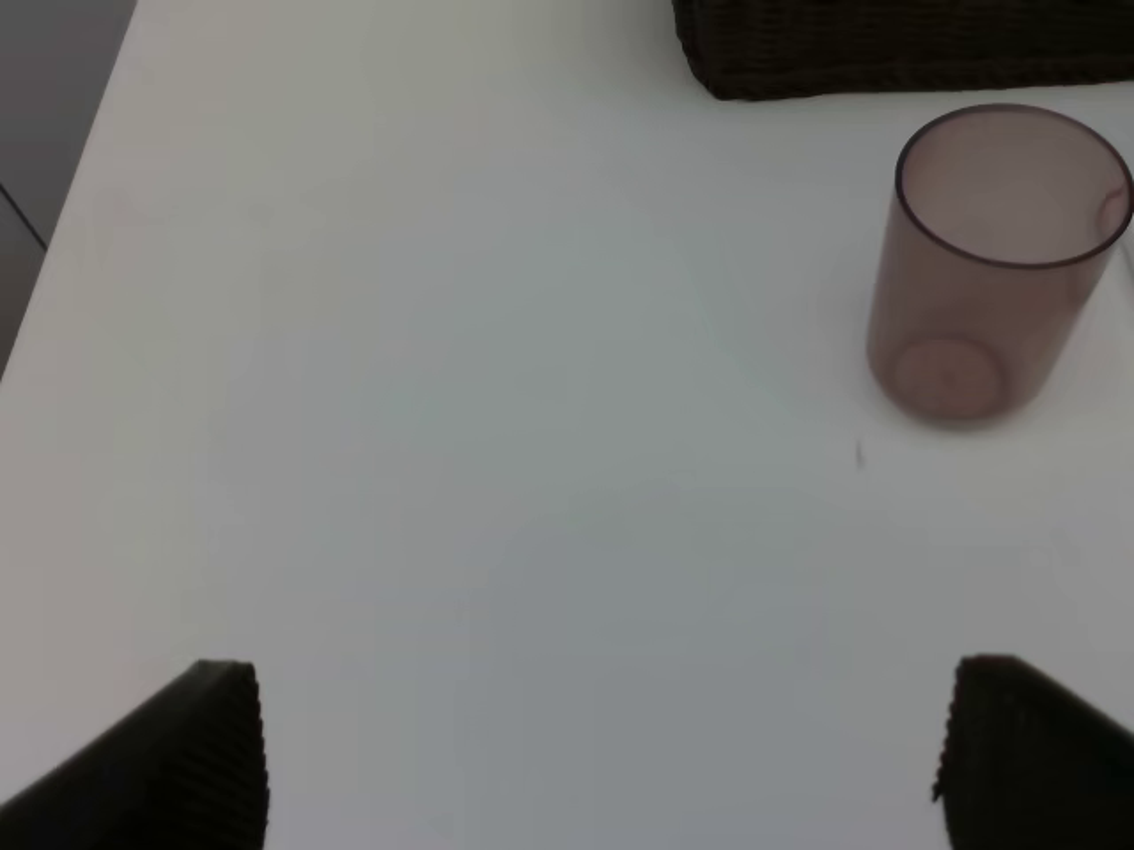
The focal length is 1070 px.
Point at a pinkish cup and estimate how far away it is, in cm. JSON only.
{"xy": [993, 266], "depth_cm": 31.5}
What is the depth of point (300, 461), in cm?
40.5
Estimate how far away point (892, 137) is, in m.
0.473
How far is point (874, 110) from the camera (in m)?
0.482
